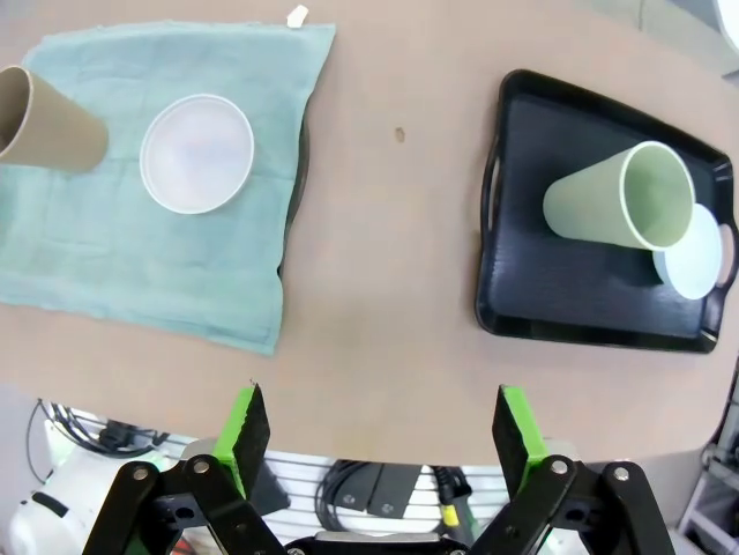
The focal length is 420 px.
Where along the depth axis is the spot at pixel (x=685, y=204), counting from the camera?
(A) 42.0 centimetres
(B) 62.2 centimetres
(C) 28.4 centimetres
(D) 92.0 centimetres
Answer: (C) 28.4 centimetres
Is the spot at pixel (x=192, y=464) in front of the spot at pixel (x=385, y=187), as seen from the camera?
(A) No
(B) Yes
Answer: (B) Yes
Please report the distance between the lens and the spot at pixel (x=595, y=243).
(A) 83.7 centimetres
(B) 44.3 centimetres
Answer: (B) 44.3 centimetres
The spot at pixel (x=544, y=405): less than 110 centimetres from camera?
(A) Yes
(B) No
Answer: (A) Yes
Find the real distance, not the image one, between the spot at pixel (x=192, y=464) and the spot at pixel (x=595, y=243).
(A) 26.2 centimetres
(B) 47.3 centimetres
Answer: (B) 47.3 centimetres
